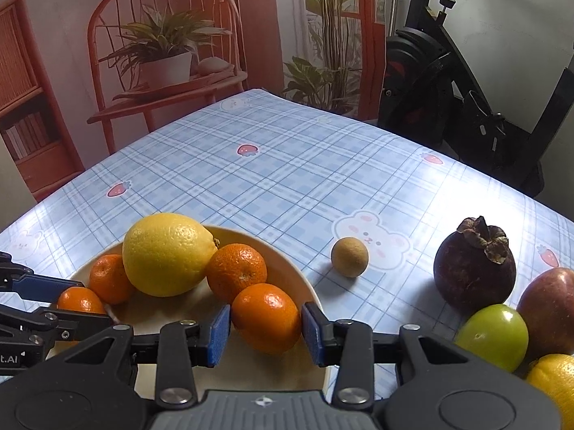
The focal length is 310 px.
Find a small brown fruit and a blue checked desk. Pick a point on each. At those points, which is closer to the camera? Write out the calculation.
Small brown fruit: pixel (348, 256), depth ≈ 19.3 cm
Blue checked desk: pixel (307, 170), depth ≈ 30.3 cm
Comparison: 19.3 < 30.3
Closer: small brown fruit
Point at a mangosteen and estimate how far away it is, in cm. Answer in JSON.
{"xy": [474, 268], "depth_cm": 14.4}
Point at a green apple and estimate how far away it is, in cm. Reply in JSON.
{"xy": [493, 337], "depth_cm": 11.9}
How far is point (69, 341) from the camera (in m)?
0.134
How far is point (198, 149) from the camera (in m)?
0.358
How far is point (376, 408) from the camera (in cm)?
5.4
